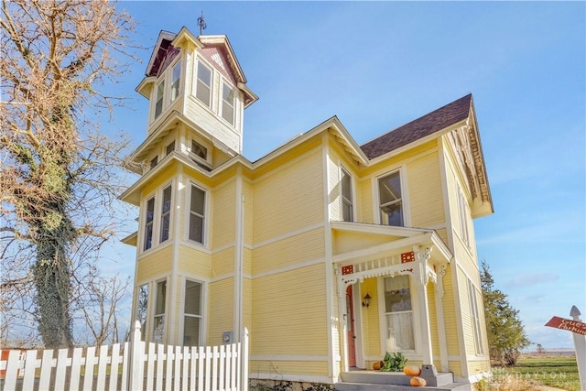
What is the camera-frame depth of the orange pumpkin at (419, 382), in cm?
638.3
